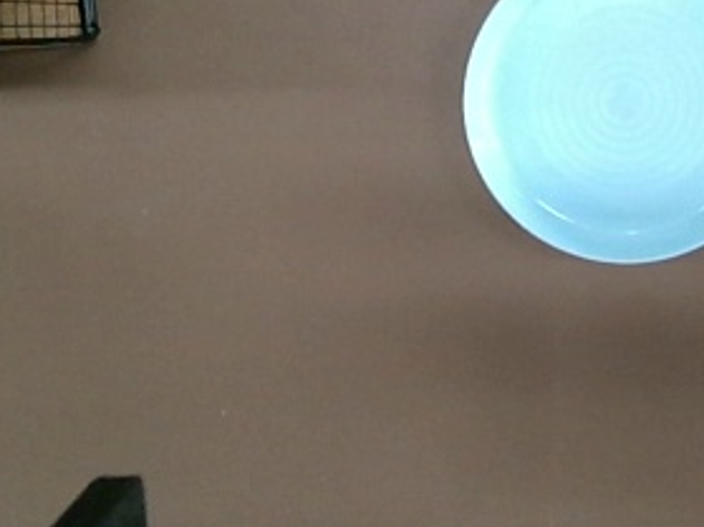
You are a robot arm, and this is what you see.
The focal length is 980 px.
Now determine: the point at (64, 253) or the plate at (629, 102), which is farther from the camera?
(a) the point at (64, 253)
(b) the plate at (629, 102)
a
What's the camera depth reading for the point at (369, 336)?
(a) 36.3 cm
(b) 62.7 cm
b
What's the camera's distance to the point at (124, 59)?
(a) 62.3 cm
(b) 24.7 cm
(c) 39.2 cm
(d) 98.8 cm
a
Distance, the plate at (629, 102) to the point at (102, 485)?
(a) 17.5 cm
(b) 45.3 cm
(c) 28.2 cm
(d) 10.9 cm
b
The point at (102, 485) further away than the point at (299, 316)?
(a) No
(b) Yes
a
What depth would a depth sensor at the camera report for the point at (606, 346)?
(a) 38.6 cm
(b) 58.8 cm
b
